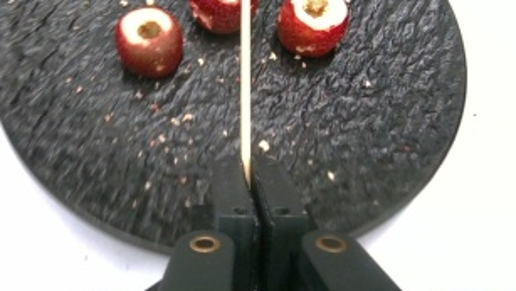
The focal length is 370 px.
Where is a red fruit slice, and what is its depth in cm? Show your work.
Position in the image: (311, 22)
Opposite edges: (278, 21), (347, 21)
Size in pixels = 347 - 278 = 69 px
Physical size ≈ 2.9 cm
Distance from the camera = focal length × physical size / size in pixels = 370 × 2.9 / 69 = 15.6 cm
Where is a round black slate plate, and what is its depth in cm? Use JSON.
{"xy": [358, 110], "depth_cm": 16.0}
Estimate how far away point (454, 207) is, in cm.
15.8
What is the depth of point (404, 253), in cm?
15.0
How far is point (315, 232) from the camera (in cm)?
7.4
